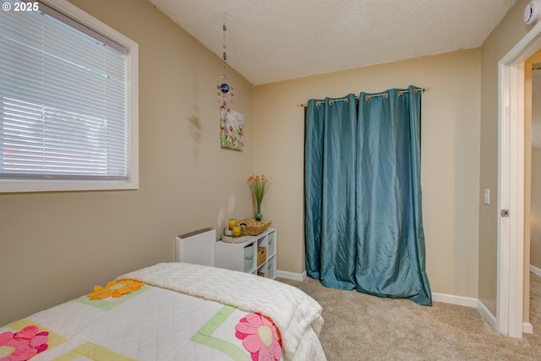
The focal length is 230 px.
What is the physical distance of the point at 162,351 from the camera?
29.0 inches

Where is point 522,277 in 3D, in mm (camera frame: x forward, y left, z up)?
(1664, -1849, -712)

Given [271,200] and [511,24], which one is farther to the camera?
[271,200]

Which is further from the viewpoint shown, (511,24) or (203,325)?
(511,24)

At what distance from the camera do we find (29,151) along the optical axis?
1037mm

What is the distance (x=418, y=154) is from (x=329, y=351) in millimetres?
1850

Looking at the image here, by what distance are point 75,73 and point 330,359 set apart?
2255mm

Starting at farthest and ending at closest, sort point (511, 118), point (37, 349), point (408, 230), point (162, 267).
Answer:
point (408, 230) → point (511, 118) → point (162, 267) → point (37, 349)

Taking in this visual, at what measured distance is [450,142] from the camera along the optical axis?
7.16ft

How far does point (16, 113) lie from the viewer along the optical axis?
1.00 m

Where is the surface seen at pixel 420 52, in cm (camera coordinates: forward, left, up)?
(219, -145, 123)

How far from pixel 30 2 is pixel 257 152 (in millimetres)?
2193

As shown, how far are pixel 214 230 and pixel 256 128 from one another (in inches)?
57.7

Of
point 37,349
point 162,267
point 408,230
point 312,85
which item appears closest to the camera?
point 37,349

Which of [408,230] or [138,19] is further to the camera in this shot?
[408,230]

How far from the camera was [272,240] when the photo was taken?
2.73 metres

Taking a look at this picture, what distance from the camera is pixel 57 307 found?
3.22 ft

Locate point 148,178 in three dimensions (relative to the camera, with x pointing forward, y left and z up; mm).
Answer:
(1573, 846, 12)

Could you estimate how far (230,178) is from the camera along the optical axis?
98.0 inches

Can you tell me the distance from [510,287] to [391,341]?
970 millimetres

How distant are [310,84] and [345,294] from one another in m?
2.36

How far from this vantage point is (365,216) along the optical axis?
2.39 m

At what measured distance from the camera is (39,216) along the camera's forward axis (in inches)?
41.5
